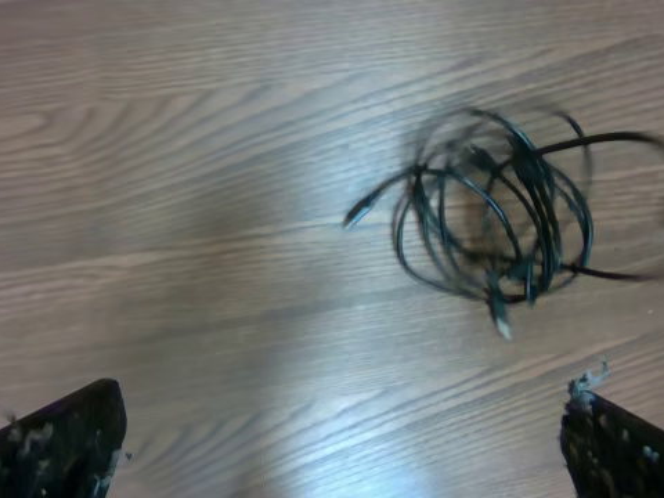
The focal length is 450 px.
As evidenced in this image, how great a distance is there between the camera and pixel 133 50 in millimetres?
374

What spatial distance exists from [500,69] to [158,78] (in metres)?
0.296

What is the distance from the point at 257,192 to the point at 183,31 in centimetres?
14.6

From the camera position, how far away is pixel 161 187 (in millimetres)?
385

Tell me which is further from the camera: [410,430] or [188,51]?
[410,430]

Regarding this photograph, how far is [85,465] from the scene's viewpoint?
85mm

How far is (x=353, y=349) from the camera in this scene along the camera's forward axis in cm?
41.0

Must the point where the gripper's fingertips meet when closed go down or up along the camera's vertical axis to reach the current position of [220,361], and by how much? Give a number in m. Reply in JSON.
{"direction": "down", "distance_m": 0.066}

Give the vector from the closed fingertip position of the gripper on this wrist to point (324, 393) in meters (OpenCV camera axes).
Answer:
(-0.010, 0.099, 0.317)

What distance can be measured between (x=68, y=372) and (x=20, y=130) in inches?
8.10

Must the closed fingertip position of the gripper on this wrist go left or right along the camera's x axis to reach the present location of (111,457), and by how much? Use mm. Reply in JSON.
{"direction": "left", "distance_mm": 48}

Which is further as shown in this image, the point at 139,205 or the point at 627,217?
the point at 627,217

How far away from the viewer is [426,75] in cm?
39.2

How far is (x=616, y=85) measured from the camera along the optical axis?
1.331 ft

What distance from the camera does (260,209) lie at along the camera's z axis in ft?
1.288

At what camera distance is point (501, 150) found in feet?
1.323

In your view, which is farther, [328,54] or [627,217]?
[627,217]

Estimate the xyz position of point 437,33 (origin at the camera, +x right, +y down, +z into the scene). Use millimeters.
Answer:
(93, -189, 390)

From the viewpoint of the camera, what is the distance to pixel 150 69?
1.234 ft

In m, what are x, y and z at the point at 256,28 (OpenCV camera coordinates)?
(-0.063, -0.185, 0.379)

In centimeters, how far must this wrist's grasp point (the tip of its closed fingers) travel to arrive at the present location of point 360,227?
31.0

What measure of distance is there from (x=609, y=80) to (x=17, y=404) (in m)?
0.602

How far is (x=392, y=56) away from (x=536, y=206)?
0.189m

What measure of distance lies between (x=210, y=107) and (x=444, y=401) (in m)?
0.339

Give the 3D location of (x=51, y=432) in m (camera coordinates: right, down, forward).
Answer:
(-0.046, 0.030, 0.075)
